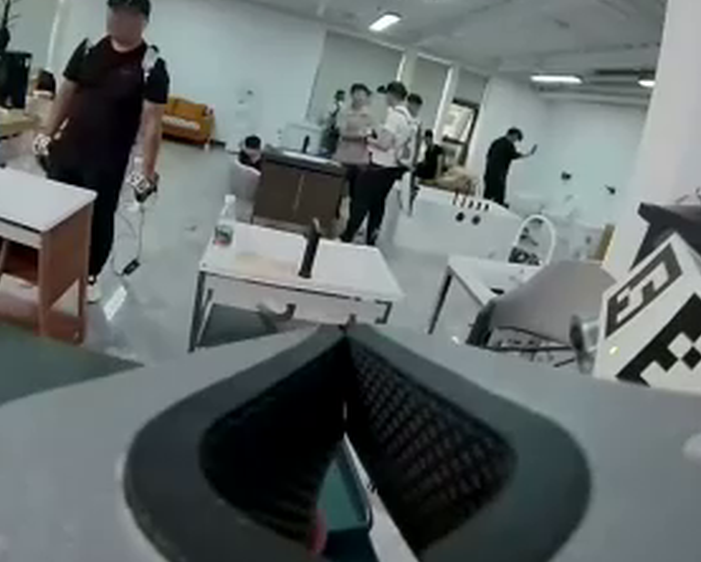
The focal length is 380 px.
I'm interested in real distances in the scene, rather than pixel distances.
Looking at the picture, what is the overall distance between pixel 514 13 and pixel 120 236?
13.937 feet

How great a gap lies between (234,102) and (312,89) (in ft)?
3.534

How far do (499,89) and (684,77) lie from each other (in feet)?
10.720

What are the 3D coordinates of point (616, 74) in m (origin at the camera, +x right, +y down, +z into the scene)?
(3.307, -2.244, 3.608)

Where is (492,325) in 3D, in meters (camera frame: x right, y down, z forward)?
(0.430, 0.150, 1.189)

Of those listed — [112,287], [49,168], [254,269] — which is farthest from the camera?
[112,287]

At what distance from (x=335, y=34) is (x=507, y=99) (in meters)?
2.396

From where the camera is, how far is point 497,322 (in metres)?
1.197

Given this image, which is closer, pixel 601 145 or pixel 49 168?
pixel 49 168

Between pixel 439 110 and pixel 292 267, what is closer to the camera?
pixel 292 267

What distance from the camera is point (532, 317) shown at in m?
1.237

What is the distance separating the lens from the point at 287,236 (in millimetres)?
1607

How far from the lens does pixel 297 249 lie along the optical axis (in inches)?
60.72

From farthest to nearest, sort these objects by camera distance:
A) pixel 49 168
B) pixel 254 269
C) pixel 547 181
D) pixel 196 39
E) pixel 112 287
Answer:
pixel 547 181, pixel 196 39, pixel 112 287, pixel 49 168, pixel 254 269

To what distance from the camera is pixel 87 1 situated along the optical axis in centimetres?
344.8

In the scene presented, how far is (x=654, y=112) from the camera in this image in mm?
1416

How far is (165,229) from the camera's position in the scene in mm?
3084

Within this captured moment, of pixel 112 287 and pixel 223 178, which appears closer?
pixel 112 287

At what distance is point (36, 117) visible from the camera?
339.9 cm

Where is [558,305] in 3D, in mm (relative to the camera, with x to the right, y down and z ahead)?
(670, 110, 1211)

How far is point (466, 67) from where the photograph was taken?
399.0 cm

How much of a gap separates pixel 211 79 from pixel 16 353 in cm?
430.8

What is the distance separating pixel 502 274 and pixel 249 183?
305.2cm
